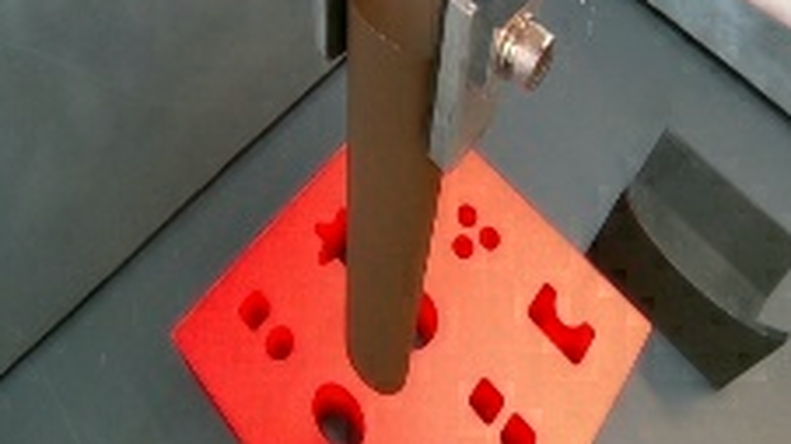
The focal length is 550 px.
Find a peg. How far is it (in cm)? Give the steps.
Position in the image: (383, 194)
Endpoints: (348, 174), (439, 174)
Size in pixels = 439 - 348 = 91 px
Real size ~ 3.0 cm
Distance from the camera = focal length * real size / size in pixels = 550 * 3.0 / 91 = 18.1 cm
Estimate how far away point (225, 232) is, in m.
0.44
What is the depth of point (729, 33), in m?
0.52
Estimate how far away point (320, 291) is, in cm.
37.1
